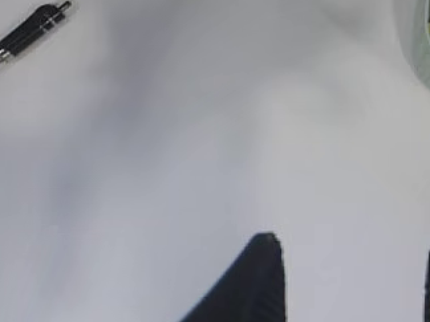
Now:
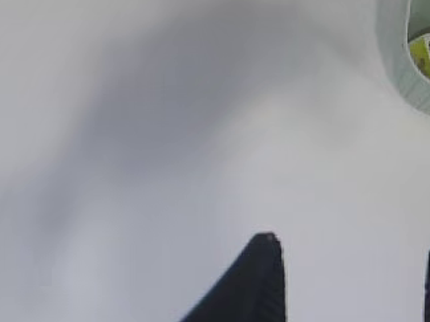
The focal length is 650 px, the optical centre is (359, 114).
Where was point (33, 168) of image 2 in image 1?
[41, 157]
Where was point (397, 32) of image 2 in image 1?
[416, 13]
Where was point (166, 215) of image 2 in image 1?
[177, 204]
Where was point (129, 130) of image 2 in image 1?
[138, 117]
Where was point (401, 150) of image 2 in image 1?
[419, 136]
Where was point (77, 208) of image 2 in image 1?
[86, 198]
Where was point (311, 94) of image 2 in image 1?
[325, 79]
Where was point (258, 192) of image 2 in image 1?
[271, 181]
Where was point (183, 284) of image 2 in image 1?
[195, 275]
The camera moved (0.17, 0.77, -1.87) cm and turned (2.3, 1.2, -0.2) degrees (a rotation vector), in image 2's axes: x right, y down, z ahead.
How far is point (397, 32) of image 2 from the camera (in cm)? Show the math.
In image 1: (416, 13)
Lens distortion: small
Without the rotation = (416, 13) rotated by (-2.3, -1.2, 0.2) degrees = (402, 40)
Disparity in y = 40 - 32 = 8 px, too small to triangulate
Depth by eye ≈ 51.0 cm
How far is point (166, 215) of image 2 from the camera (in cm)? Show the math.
In image 1: (177, 204)
Lens distortion: small
Without the rotation = (177, 204) rotated by (-2.3, -1.2, 0.2) degrees = (161, 231)
Disparity in y = 231 - 215 = 16 px
Pixels from centre = 231 - 114 = 117 px
Depth = (focal length × move down - pixels from centre × move ahead) / disparity = (650 × 0.77 - 117 × (-1.87)) / 16 = (500.5 - (-218.79)) / 16 = 719.29 / 16 = 45.0 cm
